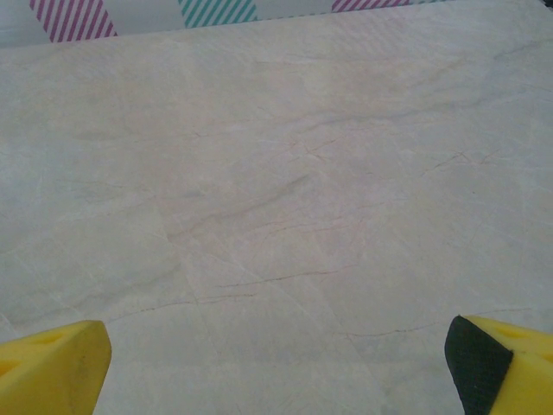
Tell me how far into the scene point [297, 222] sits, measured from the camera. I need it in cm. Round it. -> I'd estimate 20 centimeters.
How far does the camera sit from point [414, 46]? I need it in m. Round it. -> 0.31 meters.
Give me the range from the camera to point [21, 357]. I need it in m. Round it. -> Point [21, 357] sits about 0.07 meters away.
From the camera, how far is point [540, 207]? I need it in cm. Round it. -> Depth: 19 centimeters.
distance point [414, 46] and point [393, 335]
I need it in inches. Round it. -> ~11 inches
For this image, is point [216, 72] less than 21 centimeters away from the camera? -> No.
